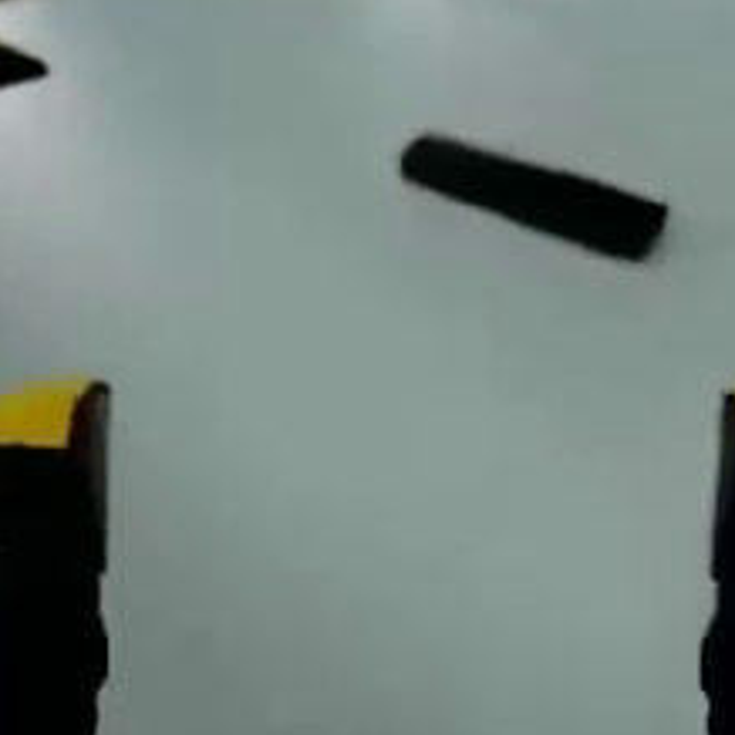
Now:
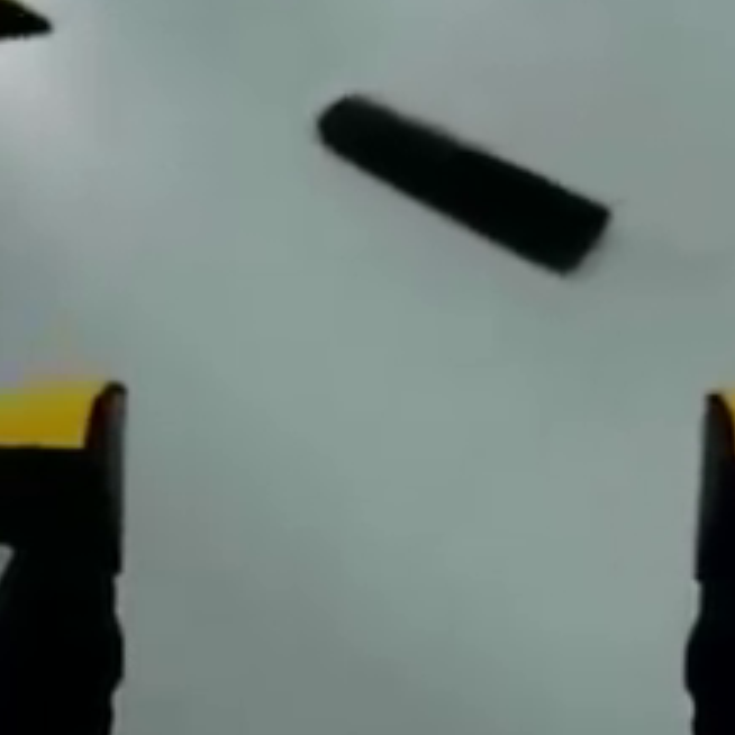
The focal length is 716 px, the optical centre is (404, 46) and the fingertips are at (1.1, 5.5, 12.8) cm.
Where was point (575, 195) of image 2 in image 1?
[634, 195]
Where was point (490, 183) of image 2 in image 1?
[559, 195]
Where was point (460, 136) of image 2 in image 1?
[524, 157]
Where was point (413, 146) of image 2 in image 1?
[486, 171]
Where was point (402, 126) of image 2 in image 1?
[475, 155]
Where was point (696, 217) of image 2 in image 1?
out of view
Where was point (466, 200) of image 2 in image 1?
[542, 212]
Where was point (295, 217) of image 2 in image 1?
[381, 248]
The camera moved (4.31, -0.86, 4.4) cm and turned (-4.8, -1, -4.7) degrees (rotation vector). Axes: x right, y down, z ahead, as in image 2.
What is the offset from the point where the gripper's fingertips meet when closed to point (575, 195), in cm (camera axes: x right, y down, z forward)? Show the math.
Same point in image 1: (634, 195)
Lens distortion: too large to triangulate
Depth ≈ 30.9 cm
Right of the camera ≈ 7.7 cm
Down from the camera ≈ 6.7 cm
Offset = (right, down, depth) − fingertips = (7.7, 6.7, 30.9) − (1.1, 5.5, 12.8) = (6.6, 1.2, 18.1) cm
Between the fingers? no
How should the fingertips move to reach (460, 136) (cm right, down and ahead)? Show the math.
Same point in image 1: (524, 157)
Lens distortion: small
Without the rotation = (524, 157) rotated by (4.8, 1, 4.7) degrees = (529, 106)
Parallax in x = 529 − 460 = 69 px
Pixels from centre = 529 − 404 = 125 px
Depth = (focal length × move right − pixels from centre × move ahead) / parallax = (716 × 4.31 − 125 × 4.4) / 69 = (3085.96 − 550) / 69 = 2535.96 / 69 = 36.8 cm
Right of the camera = (x − centre x) × depth / focal length = (460 − 404) × 36.8 / 716 = 2.9 cm
Down from the camera = (y − centre y) × depth / focal length = (136 − 46) × 36.8 / 716 = 4.6 cm
Offset = (right, down, depth) − fingertips = (2.9, 4.6, 36.8) − (1.1, 5.5, 12.8) = (1.8, -0.9, 24.0) cm
Between the fingers? no
